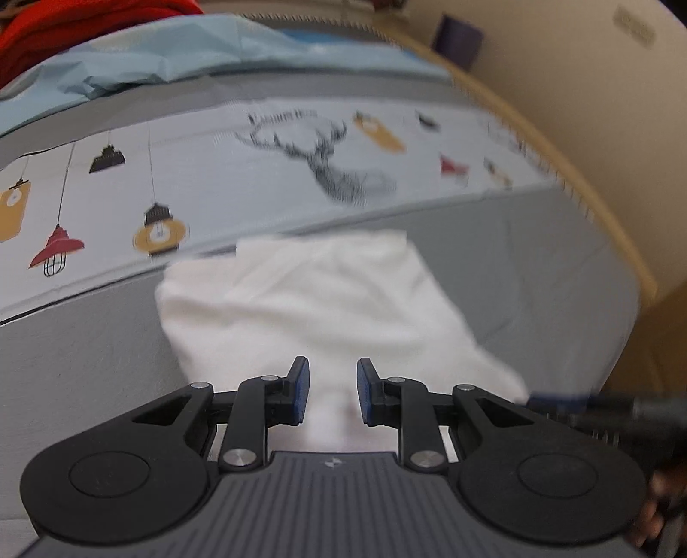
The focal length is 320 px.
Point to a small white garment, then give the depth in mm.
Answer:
(309, 301), 253 mm

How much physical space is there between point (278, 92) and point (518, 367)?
607mm

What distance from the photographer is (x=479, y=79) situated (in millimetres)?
1117

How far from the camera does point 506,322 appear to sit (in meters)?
0.348

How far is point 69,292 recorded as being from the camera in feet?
0.774

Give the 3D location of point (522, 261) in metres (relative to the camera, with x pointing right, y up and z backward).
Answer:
(0.282, 0.039, -0.424)

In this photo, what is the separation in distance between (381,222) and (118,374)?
33.1 centimetres

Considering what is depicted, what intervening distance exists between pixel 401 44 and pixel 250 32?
78.4cm

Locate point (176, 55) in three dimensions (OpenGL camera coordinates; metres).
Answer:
(-0.334, 0.485, -0.472)

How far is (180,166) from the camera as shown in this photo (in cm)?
36.2

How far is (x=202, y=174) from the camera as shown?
36.2 cm

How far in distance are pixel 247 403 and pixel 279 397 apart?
0.016 metres

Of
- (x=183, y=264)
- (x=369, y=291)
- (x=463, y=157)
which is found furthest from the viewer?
(x=463, y=157)

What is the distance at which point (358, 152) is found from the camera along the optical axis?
46.3 centimetres

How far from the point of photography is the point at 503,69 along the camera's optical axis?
98.7 cm

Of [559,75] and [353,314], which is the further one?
[559,75]

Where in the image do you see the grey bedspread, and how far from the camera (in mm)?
(537, 258), 440 mm

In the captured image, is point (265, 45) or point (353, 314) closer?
point (353, 314)

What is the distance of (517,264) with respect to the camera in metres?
0.415
